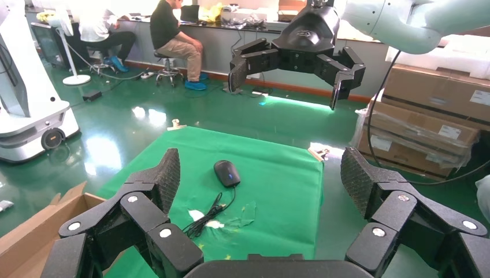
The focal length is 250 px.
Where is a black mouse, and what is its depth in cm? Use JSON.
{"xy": [226, 174], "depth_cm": 73.6}
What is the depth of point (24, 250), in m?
0.519
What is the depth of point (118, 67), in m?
3.739
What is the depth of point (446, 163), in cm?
168.0
